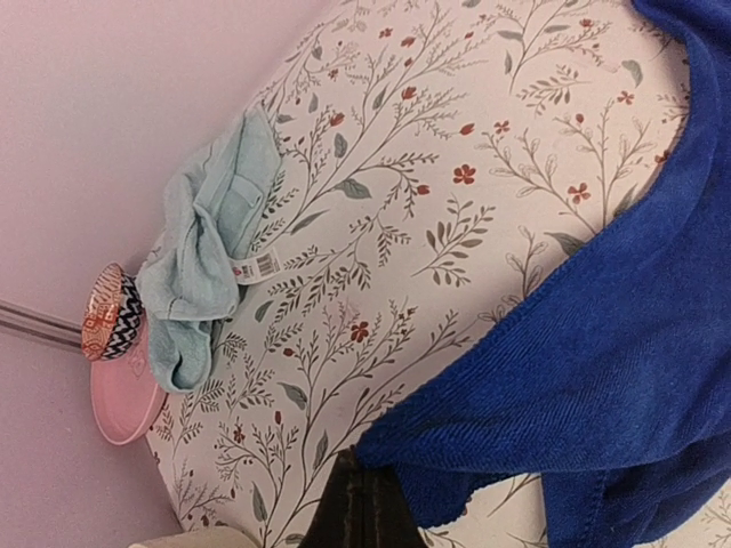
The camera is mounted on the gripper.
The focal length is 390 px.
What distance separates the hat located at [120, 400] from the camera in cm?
Roughly 39.3cm.
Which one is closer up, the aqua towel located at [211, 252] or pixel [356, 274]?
Pixel [356, 274].
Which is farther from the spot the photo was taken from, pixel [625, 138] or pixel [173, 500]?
Pixel [173, 500].
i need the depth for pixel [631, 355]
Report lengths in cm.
Roughly 15.0cm.
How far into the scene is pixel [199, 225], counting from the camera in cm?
Roughly 34.8cm.
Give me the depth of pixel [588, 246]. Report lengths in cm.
Roughly 17.6cm.
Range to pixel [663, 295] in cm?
Roughly 15.8cm.
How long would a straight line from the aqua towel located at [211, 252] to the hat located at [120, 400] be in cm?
Roughly 24.7cm.
